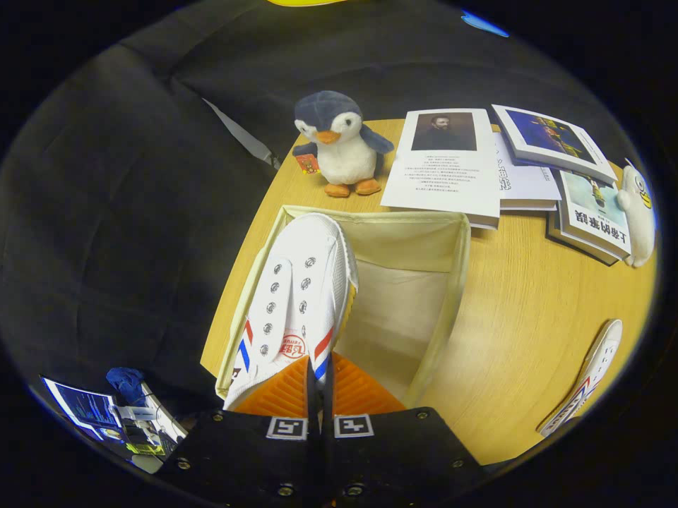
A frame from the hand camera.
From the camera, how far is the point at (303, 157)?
It's about 396 millimeters away.
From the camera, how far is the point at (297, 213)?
It's about 258 millimeters away.
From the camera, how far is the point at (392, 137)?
It's about 486 millimeters away.
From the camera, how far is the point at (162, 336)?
It's about 674 millimeters away.
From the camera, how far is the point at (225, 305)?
It's about 481 millimeters away.
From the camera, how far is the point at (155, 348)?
It's about 643 millimeters away.
